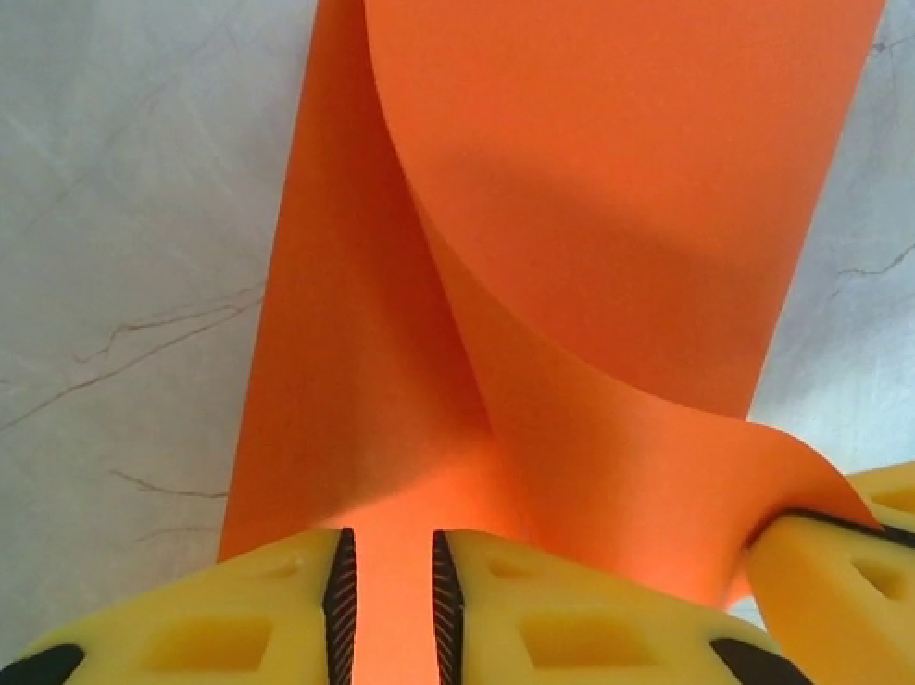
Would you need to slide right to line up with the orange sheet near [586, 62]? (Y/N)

Y

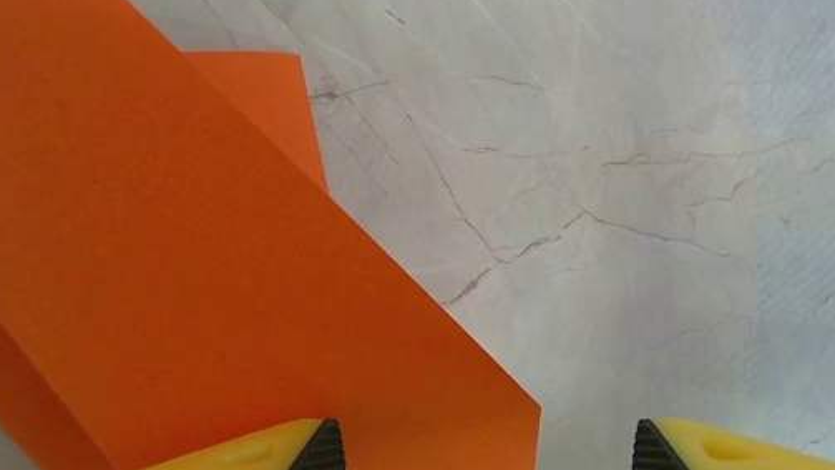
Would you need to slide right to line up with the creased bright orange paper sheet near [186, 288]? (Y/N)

N

